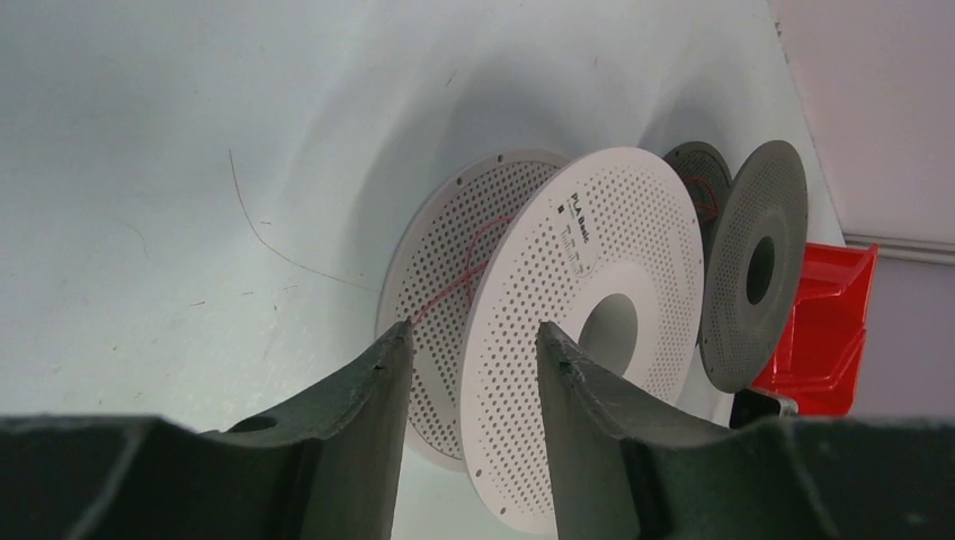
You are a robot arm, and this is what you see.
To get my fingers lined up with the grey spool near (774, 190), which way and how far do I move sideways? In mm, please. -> Around 221 mm right.
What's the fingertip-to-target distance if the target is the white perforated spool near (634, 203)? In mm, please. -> About 130 mm.
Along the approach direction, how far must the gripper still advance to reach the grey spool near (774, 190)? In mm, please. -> Looks like 195 mm.
